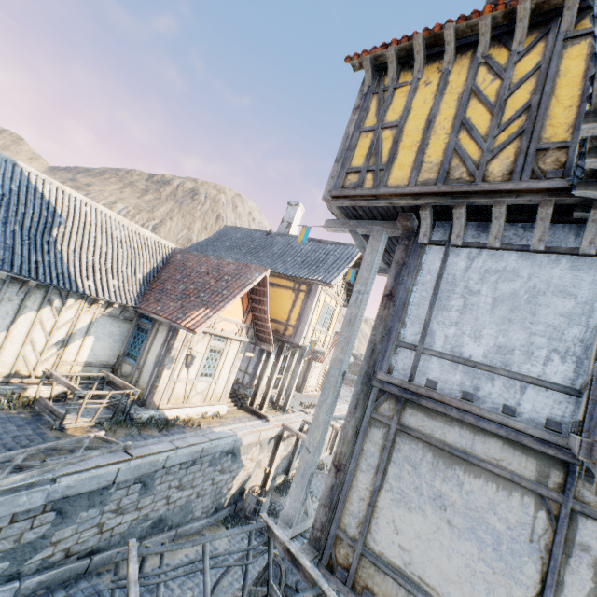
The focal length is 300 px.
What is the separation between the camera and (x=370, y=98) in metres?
6.03

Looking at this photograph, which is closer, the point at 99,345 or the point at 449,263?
the point at 449,263

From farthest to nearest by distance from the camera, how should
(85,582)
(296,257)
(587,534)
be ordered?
(296,257) > (85,582) > (587,534)

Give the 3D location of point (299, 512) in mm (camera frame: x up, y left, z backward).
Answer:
(-3779, -25, -5270)

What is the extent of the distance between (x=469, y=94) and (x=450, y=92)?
0.35 meters

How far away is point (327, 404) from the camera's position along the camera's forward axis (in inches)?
214

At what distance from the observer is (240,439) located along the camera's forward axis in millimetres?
11219

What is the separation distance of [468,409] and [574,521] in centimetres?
141

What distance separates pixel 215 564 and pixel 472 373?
13.9 ft

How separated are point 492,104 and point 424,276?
2776mm

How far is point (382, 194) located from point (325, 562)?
5888mm

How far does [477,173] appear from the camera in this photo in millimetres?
4363

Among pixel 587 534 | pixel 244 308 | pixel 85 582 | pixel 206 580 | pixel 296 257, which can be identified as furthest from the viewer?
pixel 296 257

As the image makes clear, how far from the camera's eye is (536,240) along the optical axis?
13.5ft

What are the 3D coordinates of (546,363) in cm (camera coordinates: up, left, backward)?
(-82, -314, -379)

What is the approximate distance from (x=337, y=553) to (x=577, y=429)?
3763 mm

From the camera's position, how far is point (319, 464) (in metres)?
20.0

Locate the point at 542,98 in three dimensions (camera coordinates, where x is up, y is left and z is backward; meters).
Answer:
(2.79, -3.40, -4.16)

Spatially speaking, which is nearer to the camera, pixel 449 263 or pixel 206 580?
pixel 206 580

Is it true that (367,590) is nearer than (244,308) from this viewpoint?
Yes

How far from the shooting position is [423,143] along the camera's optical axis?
198 inches

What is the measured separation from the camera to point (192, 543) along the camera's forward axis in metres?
3.70

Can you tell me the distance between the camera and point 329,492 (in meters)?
4.96
